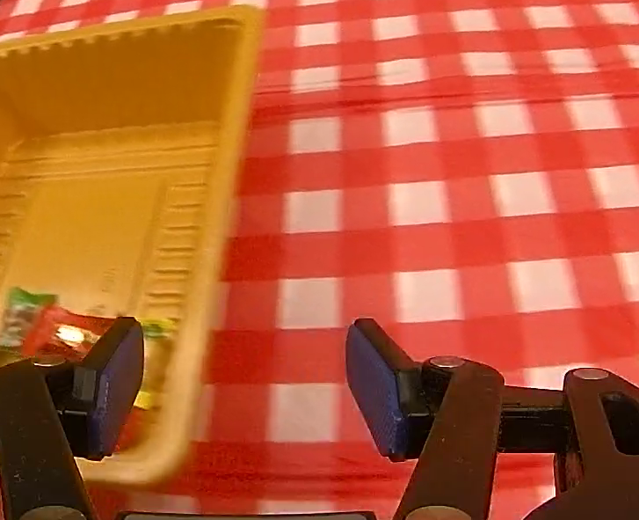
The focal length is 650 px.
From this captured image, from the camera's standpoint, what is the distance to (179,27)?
14.11 inches

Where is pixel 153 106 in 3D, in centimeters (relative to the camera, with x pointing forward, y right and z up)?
(39.1, -10.3, 9.4)

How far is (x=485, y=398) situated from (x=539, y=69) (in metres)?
0.346

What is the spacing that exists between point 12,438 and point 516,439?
6.9 cm

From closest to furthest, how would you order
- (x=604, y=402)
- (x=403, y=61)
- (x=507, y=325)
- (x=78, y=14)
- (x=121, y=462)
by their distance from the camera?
(x=604, y=402)
(x=121, y=462)
(x=507, y=325)
(x=403, y=61)
(x=78, y=14)

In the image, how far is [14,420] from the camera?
7.6cm

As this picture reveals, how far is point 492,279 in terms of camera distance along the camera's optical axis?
0.305 metres

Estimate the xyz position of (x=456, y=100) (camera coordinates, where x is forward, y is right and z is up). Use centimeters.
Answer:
(37.8, 8.3, 9.2)

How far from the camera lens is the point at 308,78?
0.410 metres

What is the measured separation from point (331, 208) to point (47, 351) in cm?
16.1

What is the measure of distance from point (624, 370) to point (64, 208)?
0.314 meters

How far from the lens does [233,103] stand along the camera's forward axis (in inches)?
12.04

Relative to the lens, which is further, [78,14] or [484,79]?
[78,14]

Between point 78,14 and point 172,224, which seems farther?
point 78,14

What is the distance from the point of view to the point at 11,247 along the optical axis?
13.99 inches

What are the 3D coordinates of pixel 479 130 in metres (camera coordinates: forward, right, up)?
(0.362, 0.092, 0.071)

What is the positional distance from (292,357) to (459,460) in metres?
0.223

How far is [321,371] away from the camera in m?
0.289

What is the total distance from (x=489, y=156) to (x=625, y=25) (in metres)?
0.168

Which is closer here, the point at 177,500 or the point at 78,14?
the point at 177,500

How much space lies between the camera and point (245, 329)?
30.7cm

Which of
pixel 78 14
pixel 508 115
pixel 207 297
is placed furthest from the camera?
pixel 78 14

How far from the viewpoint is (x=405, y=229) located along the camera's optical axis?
330mm
